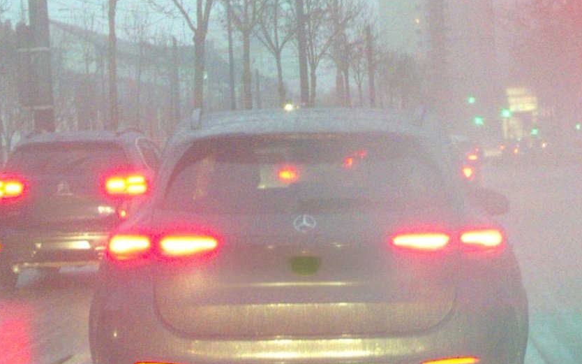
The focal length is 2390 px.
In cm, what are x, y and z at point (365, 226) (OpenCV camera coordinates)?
(29, 17, 934)

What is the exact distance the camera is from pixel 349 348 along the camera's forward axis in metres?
9.36

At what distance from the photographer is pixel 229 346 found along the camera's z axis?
30.6 feet

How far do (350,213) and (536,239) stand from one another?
28.9 inches

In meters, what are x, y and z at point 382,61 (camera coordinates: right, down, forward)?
(0.36, -0.47, 9.34)

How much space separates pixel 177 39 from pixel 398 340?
1452mm

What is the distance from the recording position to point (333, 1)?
9.39 metres

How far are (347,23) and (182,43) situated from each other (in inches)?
25.7

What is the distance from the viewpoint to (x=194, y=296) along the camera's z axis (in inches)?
369

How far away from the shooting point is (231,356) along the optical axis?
30.6 ft

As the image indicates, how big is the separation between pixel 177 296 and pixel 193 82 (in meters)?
0.84

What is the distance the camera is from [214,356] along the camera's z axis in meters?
9.39

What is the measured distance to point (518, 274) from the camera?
30.7 ft

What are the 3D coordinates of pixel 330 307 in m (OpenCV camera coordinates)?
(0.16, 0.49, 9.37)

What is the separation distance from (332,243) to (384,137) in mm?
460

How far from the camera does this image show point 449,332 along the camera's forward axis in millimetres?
9346

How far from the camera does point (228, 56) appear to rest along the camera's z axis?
30.8ft

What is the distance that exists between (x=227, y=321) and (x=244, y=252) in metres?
0.27
